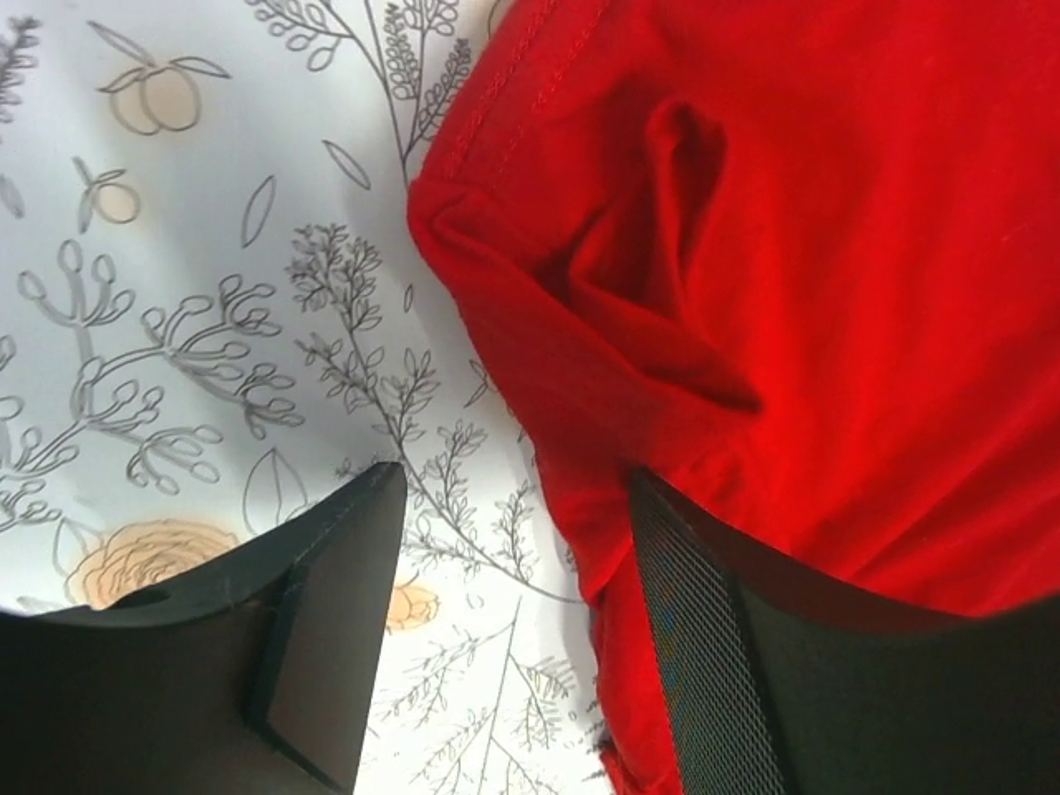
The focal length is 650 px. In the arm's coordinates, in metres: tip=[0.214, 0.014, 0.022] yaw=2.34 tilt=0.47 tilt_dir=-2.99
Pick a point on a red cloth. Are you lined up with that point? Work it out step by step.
Red cloth: pixel (741, 239)
Where the gripper would land: (498, 457)
Gap right in the image ≈ 0.054 m
Gap up in the image ≈ 0.051 m
Image right, in the arm's axes = (cos(yaw), sin(yaw)) = (cos(2.34), sin(2.34)) = (-0.696, 0.718)
Image up, in the arm's axes = (-sin(yaw), cos(yaw)) = (-0.718, -0.696)
Move = gap right · image right + gap up · image up = 0.054 · (-0.696, 0.718) + 0.051 · (-0.718, -0.696) = (-0.074, 0.003) m
New position = tip + move = (0.214, 0.014) + (-0.074, 0.003) = (0.140, 0.017) m
Length of the move = √((-0.074)² + 0.003²) = 0.074 m
Lined up (within 0.02 m)? 0.074 ≥ 0.02, so no
